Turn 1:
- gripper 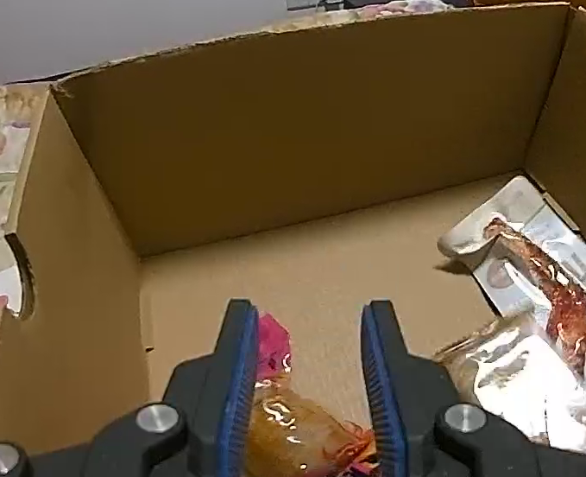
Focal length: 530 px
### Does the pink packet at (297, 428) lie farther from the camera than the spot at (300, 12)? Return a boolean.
false

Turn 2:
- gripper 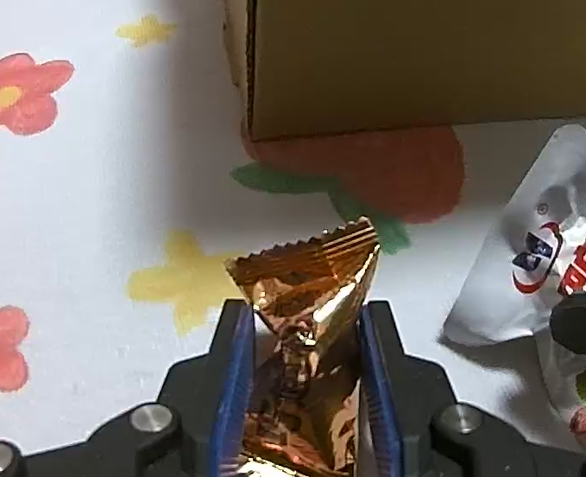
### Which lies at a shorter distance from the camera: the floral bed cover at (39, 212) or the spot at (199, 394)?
the spot at (199, 394)

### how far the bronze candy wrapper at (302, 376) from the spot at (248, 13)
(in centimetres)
around 9.4 cm

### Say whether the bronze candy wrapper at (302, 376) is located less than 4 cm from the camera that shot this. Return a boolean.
false

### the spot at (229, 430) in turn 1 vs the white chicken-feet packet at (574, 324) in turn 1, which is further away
the white chicken-feet packet at (574, 324) in turn 1

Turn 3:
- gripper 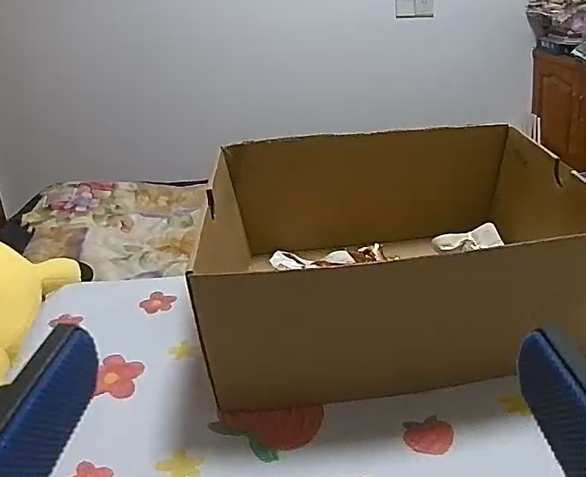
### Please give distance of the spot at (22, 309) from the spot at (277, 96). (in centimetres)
around 163.5 cm

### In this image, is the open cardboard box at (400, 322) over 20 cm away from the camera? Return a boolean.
true

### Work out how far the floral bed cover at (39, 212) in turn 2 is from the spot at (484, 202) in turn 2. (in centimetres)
around 14.3 cm

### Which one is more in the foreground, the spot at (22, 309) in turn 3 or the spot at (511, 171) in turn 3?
the spot at (511, 171) in turn 3

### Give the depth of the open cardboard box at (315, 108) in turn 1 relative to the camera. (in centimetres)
around 27.5 cm

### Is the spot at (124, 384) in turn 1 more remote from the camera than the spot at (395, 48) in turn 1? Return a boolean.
false

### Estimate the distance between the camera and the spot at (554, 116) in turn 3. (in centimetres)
around 208.1 cm

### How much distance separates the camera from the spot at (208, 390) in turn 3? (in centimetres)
around 39.1 cm

